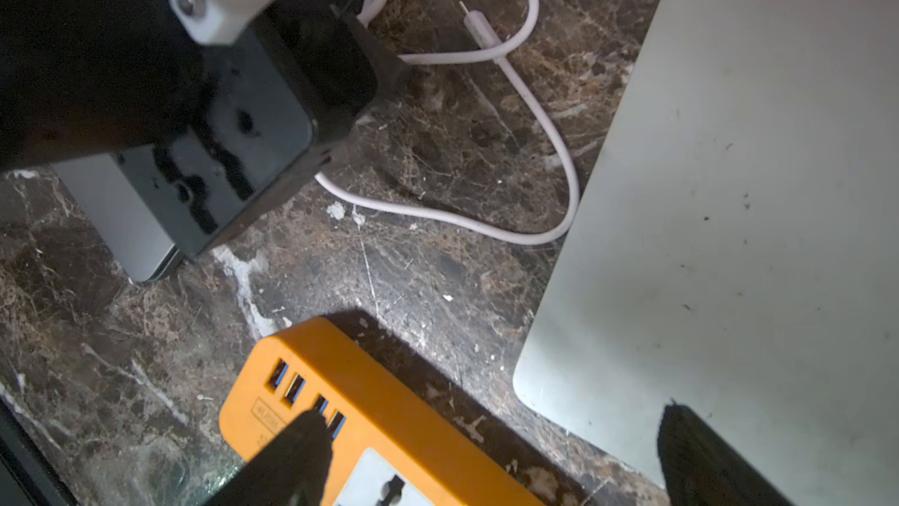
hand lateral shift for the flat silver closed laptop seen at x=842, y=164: 0.12 meters to the right
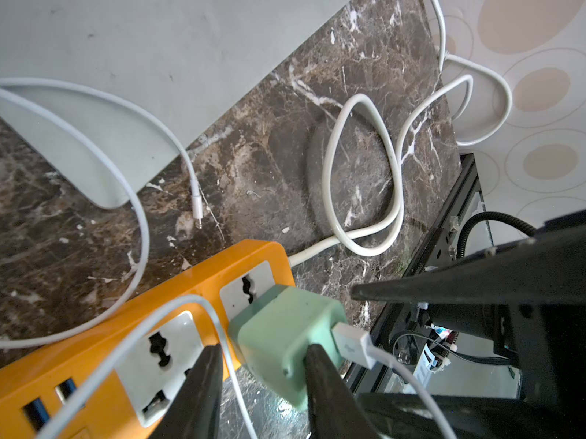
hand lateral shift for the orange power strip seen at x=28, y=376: 0.08 meters to the left
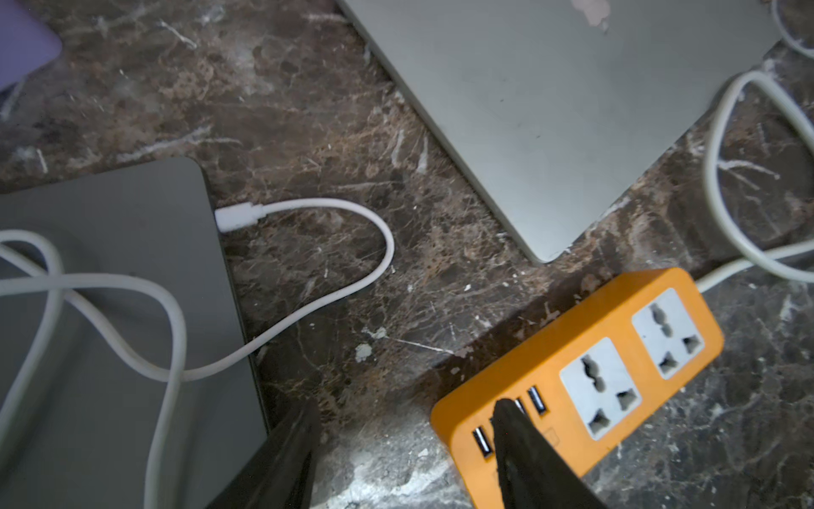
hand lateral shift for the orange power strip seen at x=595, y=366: 0.09 meters to the right
